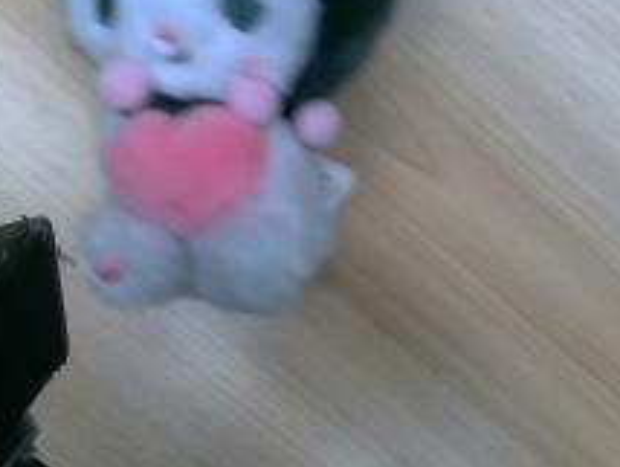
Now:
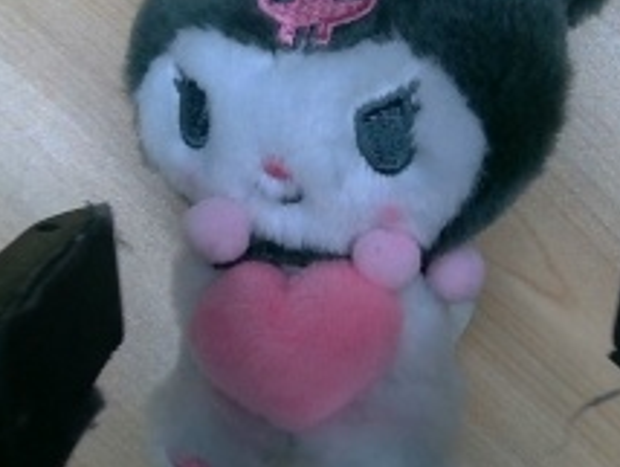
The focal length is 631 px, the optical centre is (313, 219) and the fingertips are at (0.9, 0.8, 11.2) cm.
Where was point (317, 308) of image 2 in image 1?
[197, 138]
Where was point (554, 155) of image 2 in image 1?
[396, 31]
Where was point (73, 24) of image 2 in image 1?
out of view
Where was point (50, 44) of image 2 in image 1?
out of view
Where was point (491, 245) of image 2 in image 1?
[357, 113]
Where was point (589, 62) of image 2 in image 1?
out of view
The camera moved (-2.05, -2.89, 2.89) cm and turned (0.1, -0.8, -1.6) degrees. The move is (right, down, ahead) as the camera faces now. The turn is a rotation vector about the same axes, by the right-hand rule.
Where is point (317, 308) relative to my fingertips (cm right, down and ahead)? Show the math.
In image 1: (197, 138)
Lens distortion: small
With the camera's turn undone = (197, 138) rotated by (-0.1, 0.8, 1.6) degrees = (208, 136)
Shift in y = 136 - 308 = -172 px
Pixels from centre = 136 - 219 = -83 px
Depth = (focal length * move down - pixels from centre * move ahead) / shift = (631 * (-2.89) - (-83) * 2.89) / (-172) = (-1823.59 - (-239.87)) / (-172) = -1583.72 / (-172) = 9.2 cm
Right of the camera = (x - centre x) * depth / focal length = (317 - 313) * 9.2 / 631 = 0.1 cm
Down from the camera = (y - centre y) * depth / focal length = (308 - 219) * 9.2 / 631 = 1.3 cm
Offset = (right, down, depth) - fingertips = (0.1, 1.3, 9.2) - (0.9, 0.8, 11.2) = (-0.8, 0.5, -2.0) cm
If I closed now, would that point be between the fingertips? yes
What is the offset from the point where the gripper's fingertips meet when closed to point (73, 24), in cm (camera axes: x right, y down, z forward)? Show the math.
In image 1: out of view, so can't triangulate
Depth ≈ 13.5 cm
Right of the camera = (x - centre x) * depth / focal length = (73 - 313) * 13.5 / 631 = -5.1 cm
Down from the camera = (y - centre y) * depth / focal length = (24 - 219) * 13.5 / 631 = -4.2 cm
Offset = (right, down, depth) - fingertips = (-5.1, -4.2, 13.5) - (0.9, 0.8, 11.2) = (-6.0, -5.0, 2.3) cm
If I closed now, would that point be between the fingertips? no
